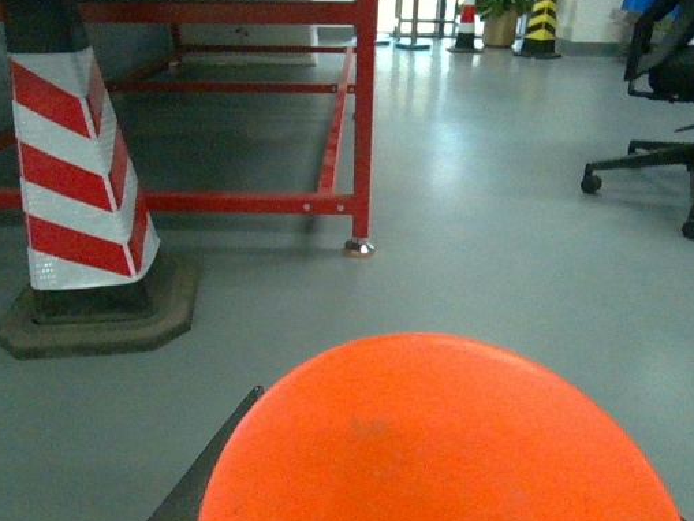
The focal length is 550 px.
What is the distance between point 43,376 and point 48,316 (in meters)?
0.138

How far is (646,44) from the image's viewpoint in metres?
1.679

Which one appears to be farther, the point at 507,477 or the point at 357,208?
the point at 357,208

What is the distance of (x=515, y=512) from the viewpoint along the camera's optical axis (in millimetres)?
64

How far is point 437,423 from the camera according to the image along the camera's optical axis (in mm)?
69

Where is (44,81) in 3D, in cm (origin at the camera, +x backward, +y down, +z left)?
(-90.7, -29.4, 49.7)

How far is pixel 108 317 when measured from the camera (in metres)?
1.058

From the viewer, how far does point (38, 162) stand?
948 mm

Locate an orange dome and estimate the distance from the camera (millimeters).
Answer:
(444,482), 66 millimeters

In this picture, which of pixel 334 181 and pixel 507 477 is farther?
pixel 334 181

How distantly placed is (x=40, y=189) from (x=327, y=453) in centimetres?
105.3

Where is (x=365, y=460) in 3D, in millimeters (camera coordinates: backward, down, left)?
(-69, 26, -2)

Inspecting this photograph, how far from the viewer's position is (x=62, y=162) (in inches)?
37.57

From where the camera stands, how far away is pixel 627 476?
0.223ft

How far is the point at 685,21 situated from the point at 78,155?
5.051 ft

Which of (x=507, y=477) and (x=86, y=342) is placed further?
(x=86, y=342)

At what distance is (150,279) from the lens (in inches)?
46.67

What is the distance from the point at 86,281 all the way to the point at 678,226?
1.558m
